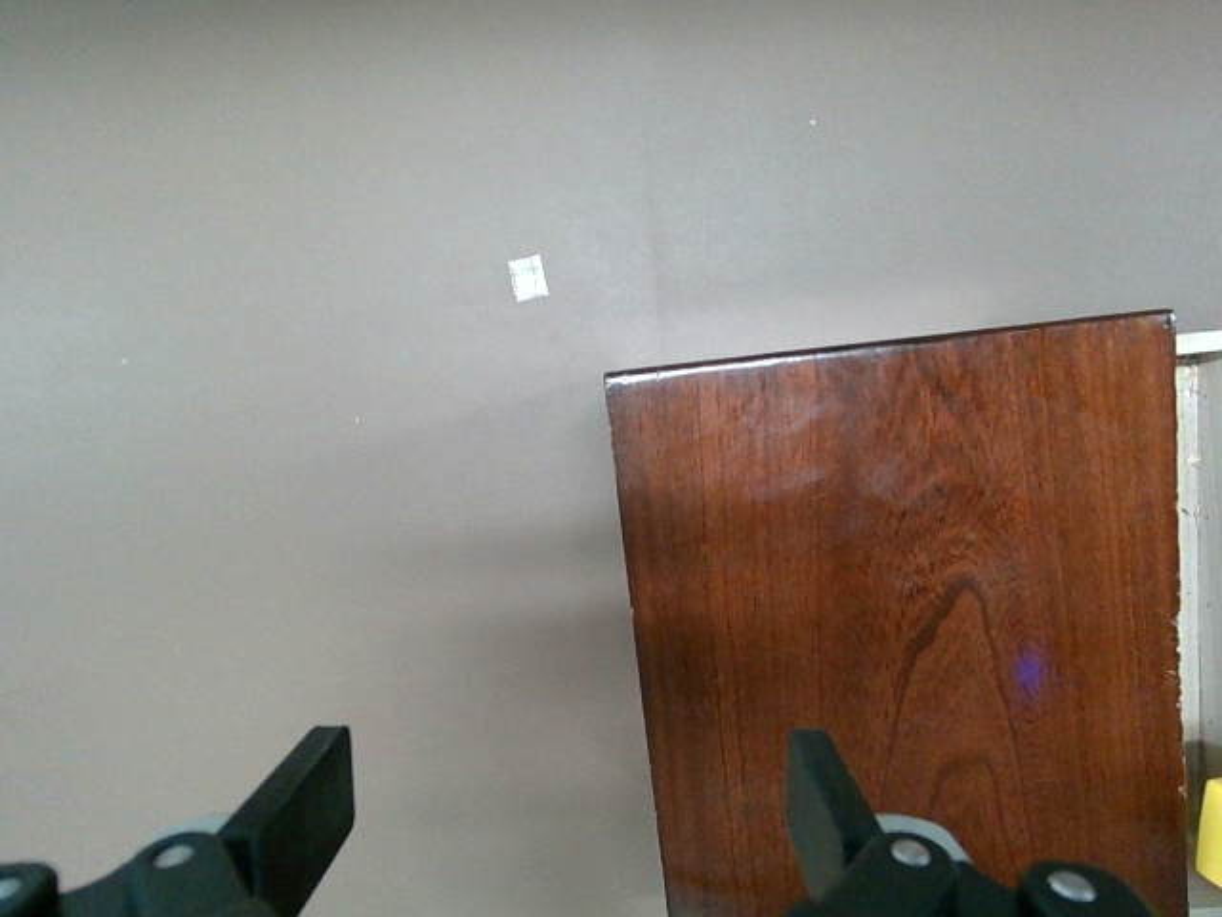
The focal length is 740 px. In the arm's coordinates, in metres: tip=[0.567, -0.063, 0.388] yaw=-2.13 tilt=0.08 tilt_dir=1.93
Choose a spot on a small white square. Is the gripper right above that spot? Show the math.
Small white square: at (527, 277)
Going straight down, the gripper lands at: (629, 470)
Gap right in the picture ~ -0.072 m
Gap up in the picture ~ 0.141 m
Picture right, in the arm's axes = (cos(yaw), sin(yaw)) = (cos(-2.13), sin(-2.13)) = (-0.531, -0.848)
Picture up, in the arm's axes = (-sin(yaw), cos(yaw)) = (0.848, -0.531)
Move = gap right * picture right + gap up * picture up = -0.072 * (-0.531, -0.848) + 0.141 * (0.848, -0.531) = (0.158, -0.014) m
New position = tip + move = (0.567, -0.063) + (0.158, -0.014) = (0.725, -0.077) m
Distance to move = sqrt(0.158**2 + (-0.014)**2) = 0.159 m
Lined up (within 0.02 m)? 0.159 >= 0.02, so no
